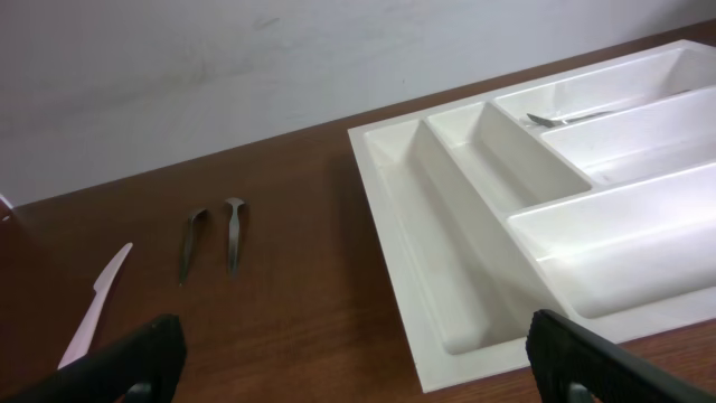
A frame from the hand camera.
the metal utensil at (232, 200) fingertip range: 16.4 in
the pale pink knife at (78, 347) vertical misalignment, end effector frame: Down by 7.6 in
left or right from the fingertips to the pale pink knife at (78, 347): Left
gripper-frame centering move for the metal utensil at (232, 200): Left by 6.6 in and down by 5.3 in
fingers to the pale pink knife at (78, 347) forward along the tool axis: 6.5 in
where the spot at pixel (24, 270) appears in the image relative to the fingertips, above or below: Above
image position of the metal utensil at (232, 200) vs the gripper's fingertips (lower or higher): Higher
